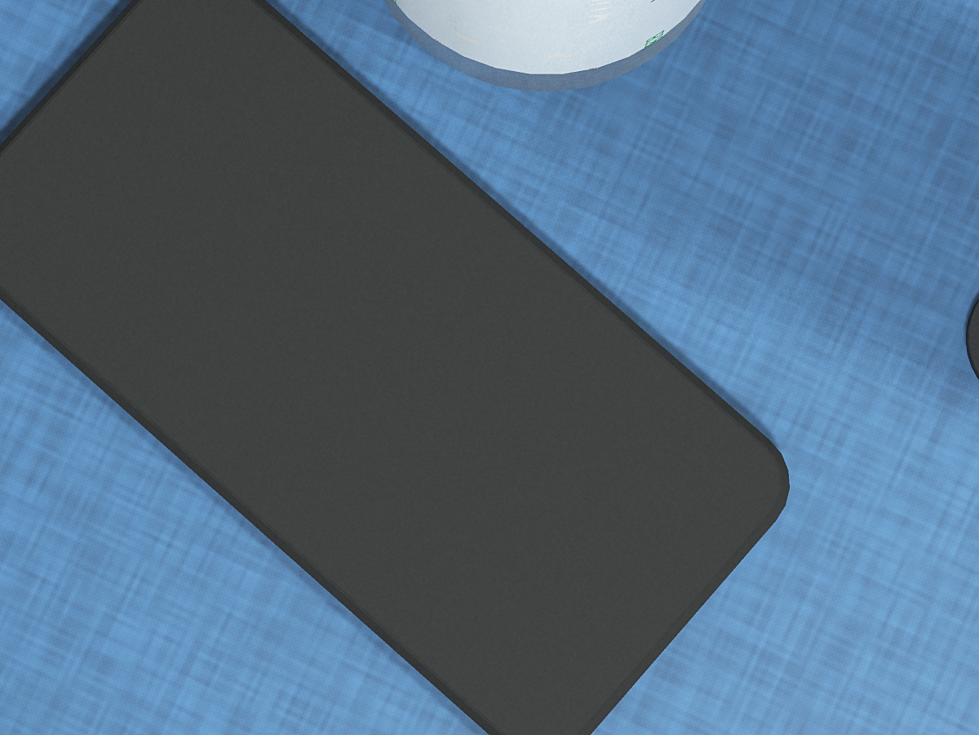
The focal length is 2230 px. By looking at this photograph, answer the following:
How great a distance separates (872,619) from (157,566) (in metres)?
0.128

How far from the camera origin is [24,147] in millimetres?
398

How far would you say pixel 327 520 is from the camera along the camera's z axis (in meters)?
0.392

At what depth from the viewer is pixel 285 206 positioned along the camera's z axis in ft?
1.302

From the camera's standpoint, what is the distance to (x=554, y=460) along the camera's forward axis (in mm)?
393

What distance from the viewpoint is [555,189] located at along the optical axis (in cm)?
40.5

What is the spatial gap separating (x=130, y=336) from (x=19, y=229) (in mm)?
28

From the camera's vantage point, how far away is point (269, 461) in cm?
39.3

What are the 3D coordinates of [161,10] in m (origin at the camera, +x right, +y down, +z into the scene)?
(-0.059, -0.064, 0.400)

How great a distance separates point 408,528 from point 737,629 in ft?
0.202

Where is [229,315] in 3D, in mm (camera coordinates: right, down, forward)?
(-46, -9, 395)

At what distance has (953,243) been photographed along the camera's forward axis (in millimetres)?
404

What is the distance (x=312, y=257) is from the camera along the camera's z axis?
396 mm

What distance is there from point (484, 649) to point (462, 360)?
51mm

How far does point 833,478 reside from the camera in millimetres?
401

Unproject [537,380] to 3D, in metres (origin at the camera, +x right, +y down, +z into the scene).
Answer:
(0.008, 0.002, 0.394)

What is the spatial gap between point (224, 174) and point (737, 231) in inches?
3.65
